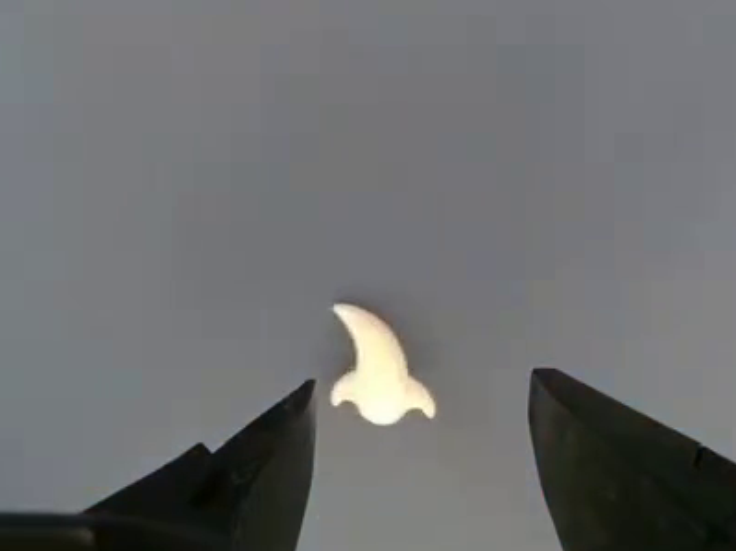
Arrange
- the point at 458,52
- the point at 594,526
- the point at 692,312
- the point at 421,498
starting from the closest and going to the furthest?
1. the point at 594,526
2. the point at 458,52
3. the point at 692,312
4. the point at 421,498

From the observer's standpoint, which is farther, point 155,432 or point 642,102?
point 155,432

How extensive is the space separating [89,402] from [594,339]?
0.14m

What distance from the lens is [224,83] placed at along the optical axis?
13.6 cm

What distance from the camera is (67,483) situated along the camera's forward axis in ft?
0.59

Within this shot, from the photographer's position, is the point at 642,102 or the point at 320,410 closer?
the point at 642,102

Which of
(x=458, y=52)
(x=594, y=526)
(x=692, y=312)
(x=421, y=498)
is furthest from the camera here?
(x=421, y=498)

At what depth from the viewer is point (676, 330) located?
162mm

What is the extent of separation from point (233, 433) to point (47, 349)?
0.06 metres

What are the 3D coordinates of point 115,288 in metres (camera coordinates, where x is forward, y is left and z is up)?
(0.155, 0.066, -0.003)

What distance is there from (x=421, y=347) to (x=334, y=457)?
0.04m

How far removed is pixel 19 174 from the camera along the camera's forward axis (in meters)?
0.14

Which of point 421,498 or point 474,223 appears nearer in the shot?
point 474,223

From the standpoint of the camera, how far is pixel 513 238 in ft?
0.50

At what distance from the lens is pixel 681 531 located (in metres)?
0.06

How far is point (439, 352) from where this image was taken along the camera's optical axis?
0.16 meters

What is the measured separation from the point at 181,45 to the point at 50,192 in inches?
1.94

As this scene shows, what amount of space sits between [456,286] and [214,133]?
0.233ft

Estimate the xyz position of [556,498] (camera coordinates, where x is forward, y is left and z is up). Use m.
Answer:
(0.092, -0.029, -0.035)

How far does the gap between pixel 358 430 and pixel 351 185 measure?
0.236 ft

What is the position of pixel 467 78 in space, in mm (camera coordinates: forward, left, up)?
(137, -22, 45)

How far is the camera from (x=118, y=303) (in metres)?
0.16

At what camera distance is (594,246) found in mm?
152
